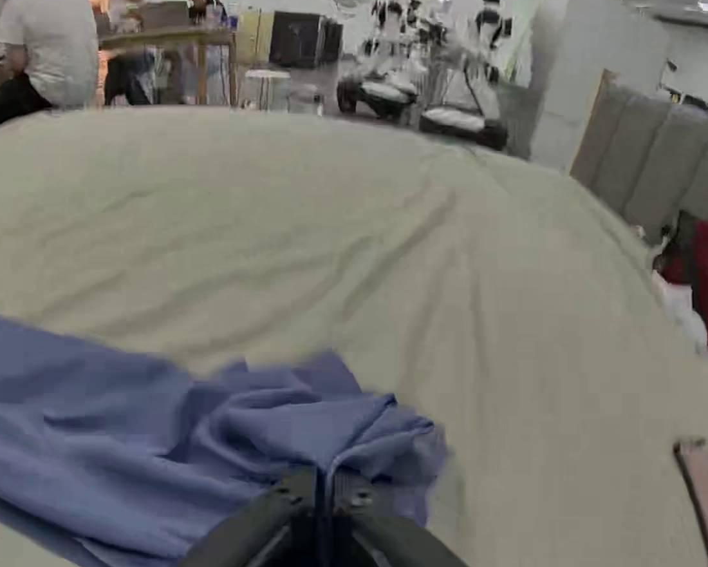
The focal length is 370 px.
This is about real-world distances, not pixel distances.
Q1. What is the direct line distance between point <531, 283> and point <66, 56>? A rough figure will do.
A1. 190 centimetres

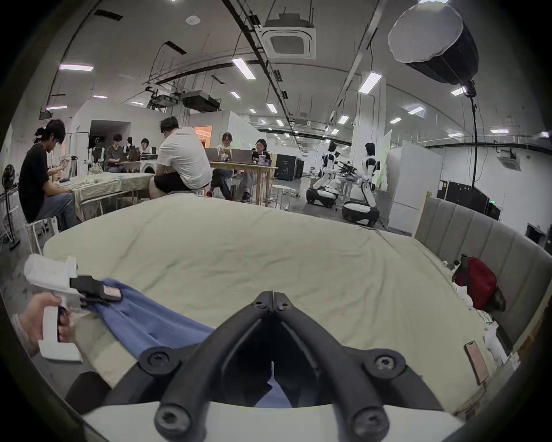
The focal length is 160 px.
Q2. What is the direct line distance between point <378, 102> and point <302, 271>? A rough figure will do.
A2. 679 centimetres

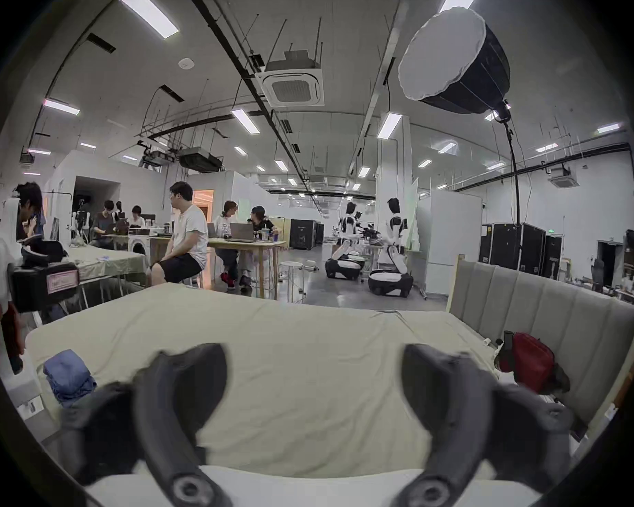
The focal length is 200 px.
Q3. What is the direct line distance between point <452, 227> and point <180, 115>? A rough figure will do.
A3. 867 centimetres

